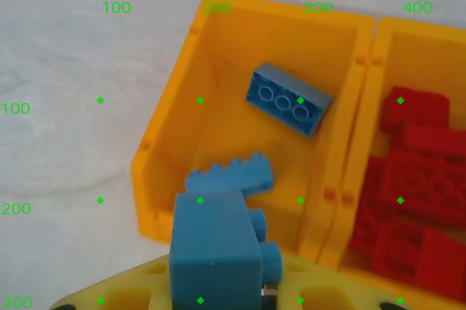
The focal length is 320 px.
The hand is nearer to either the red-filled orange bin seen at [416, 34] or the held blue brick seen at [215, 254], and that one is the held blue brick.
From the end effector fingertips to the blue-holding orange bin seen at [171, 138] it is 13.7cm.
